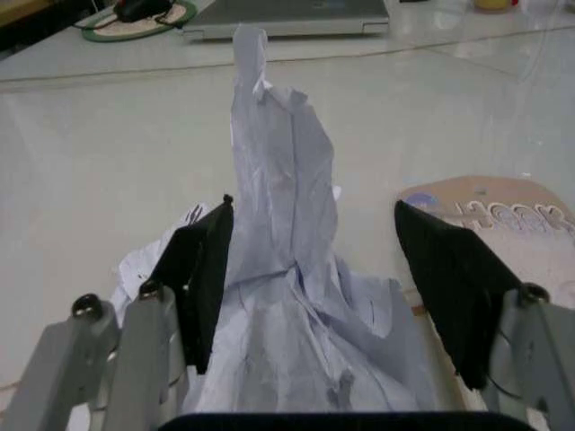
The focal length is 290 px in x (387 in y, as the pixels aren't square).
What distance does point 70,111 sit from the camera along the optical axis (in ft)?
1.091

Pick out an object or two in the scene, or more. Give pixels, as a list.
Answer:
- crumpled tissue (278, 234)

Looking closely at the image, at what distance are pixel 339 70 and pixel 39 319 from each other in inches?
12.66

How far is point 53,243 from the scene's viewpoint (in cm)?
19.7

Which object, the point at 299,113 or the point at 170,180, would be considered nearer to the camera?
the point at 299,113

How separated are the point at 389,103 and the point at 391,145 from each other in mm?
61

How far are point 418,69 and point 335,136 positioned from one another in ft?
0.489

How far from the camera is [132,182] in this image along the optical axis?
0.235m

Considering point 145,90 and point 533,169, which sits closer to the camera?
point 533,169

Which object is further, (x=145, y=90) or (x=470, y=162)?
(x=145, y=90)

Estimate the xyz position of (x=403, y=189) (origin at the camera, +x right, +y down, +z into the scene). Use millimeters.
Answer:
(83, -15, 206)

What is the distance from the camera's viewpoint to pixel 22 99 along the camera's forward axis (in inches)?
14.49

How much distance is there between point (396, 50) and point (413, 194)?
237 mm

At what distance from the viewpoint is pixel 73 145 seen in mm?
281

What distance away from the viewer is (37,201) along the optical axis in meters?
0.229

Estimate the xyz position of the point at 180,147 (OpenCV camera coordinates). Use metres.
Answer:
(-0.096, -0.048, 0.263)

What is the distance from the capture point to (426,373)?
0.422 feet

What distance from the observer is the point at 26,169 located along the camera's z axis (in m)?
0.261
